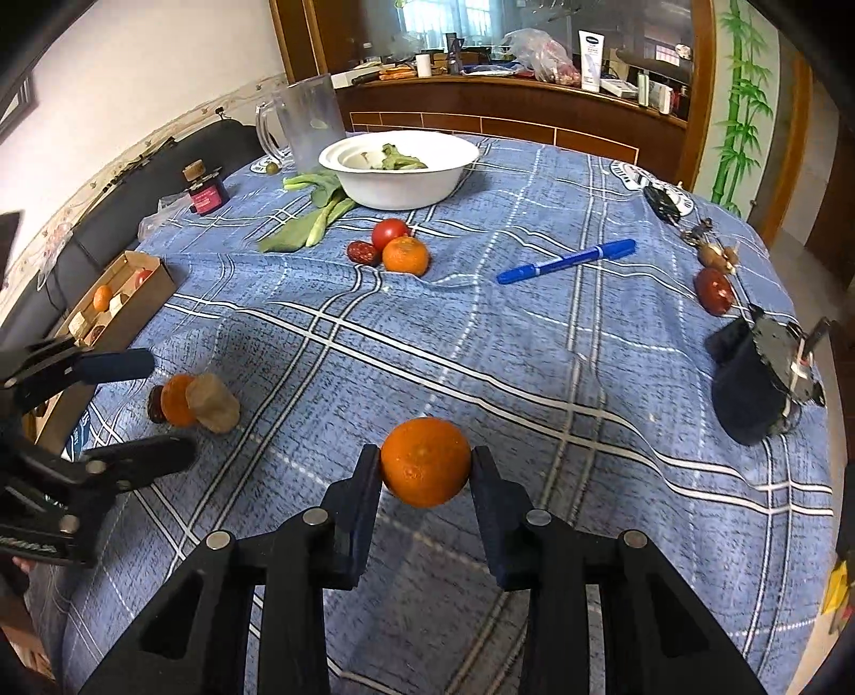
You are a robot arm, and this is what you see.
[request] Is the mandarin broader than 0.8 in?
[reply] yep
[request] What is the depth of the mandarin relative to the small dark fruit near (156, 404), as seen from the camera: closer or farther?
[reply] closer
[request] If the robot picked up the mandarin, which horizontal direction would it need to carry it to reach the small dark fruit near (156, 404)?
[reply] left
